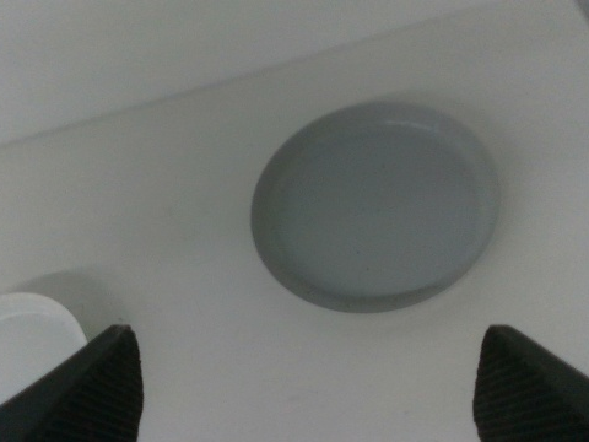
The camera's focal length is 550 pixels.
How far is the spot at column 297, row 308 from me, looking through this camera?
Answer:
Around 41.4 centimetres.
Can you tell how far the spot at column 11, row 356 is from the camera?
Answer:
Approximately 45.1 centimetres.
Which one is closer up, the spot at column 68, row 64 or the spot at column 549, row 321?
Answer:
I'd say the spot at column 549, row 321.
